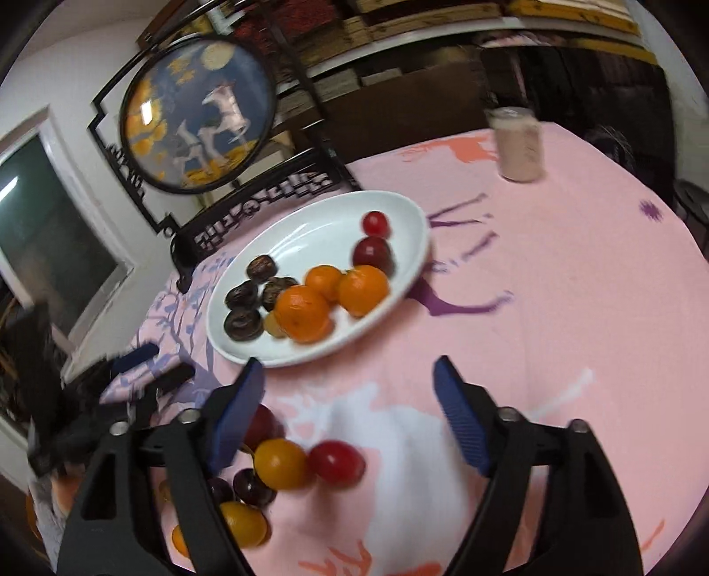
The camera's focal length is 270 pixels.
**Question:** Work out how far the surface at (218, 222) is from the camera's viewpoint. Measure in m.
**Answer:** 0.471 m

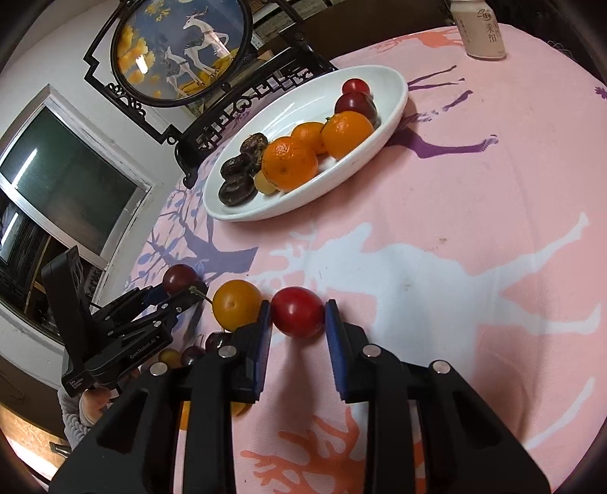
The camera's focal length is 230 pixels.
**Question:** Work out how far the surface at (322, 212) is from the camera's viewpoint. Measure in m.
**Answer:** 0.175 m

